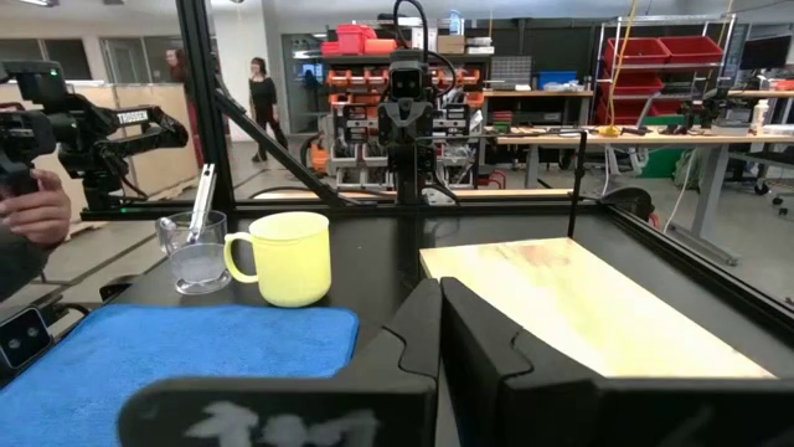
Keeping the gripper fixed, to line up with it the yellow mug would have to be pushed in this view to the right.
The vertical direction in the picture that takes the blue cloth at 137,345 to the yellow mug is up.
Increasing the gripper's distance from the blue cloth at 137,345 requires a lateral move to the right.
